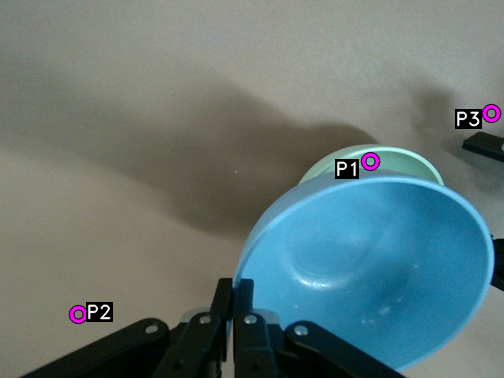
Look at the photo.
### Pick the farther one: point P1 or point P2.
Point P2.

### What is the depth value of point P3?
272 millimetres.

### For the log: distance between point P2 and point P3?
461 millimetres.

